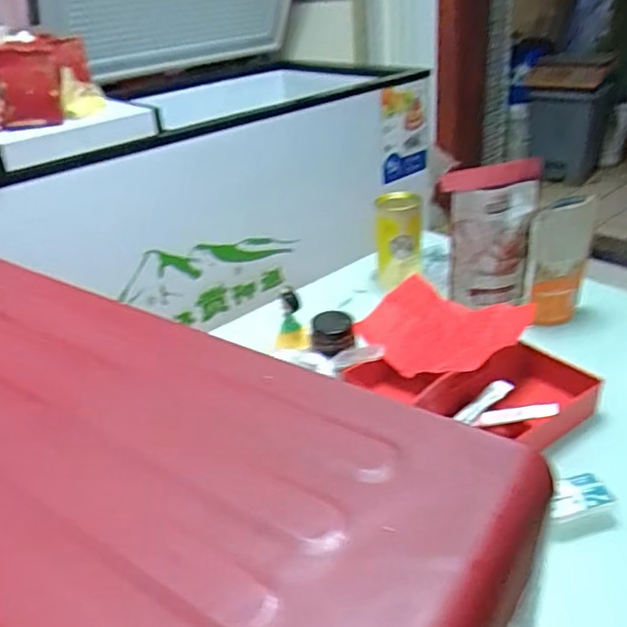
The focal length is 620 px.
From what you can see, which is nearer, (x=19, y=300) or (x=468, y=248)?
(x=19, y=300)

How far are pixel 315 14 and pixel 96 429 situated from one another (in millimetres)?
2646

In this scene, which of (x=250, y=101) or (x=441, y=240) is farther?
(x=250, y=101)

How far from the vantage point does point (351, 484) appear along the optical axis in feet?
0.997

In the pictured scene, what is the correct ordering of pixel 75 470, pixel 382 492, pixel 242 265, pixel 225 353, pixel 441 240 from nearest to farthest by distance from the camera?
pixel 382 492, pixel 75 470, pixel 225 353, pixel 441 240, pixel 242 265

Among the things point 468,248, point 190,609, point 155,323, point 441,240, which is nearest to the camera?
point 190,609

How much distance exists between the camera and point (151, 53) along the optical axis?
2120mm

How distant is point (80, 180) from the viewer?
4.914 ft

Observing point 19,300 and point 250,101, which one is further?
point 250,101

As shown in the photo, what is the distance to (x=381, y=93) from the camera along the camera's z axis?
1.929 meters

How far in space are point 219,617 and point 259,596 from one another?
0.018m

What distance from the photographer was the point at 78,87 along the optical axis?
4.531 feet

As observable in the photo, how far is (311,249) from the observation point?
1.842m

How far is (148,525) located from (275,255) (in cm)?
152.4

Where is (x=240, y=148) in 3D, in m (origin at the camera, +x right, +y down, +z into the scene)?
(-0.194, -0.439, 1.637)

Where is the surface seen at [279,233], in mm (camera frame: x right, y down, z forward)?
(-113, -266, 2050)

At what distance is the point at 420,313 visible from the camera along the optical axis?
0.963 meters

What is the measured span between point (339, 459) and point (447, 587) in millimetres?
89

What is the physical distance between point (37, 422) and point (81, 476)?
0.062 meters

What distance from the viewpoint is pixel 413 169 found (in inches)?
82.68

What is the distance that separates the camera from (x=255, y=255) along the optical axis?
1731 mm

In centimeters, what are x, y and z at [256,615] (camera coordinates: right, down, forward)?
(-2.3, 12.1, 24.8)

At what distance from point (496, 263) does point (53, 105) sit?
0.955m
